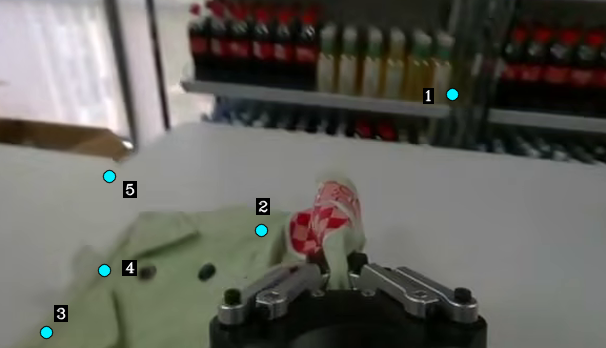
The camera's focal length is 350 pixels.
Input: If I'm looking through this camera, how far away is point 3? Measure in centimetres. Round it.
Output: 27 cm
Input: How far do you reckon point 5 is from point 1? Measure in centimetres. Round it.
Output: 96 cm
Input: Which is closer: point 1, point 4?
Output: point 4
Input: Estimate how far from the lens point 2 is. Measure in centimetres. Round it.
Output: 37 cm
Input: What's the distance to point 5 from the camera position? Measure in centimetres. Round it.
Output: 48 cm
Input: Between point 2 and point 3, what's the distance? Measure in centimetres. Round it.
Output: 19 cm
